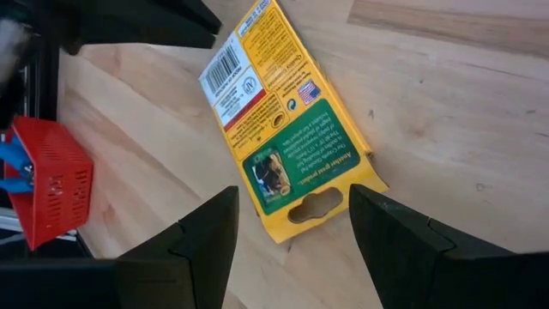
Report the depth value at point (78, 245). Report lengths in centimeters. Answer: 38.6
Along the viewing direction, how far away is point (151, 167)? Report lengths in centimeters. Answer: 24.4
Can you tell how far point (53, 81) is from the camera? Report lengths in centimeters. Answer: 38.7
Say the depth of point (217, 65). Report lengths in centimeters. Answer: 16.5
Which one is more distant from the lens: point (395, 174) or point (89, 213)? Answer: point (89, 213)
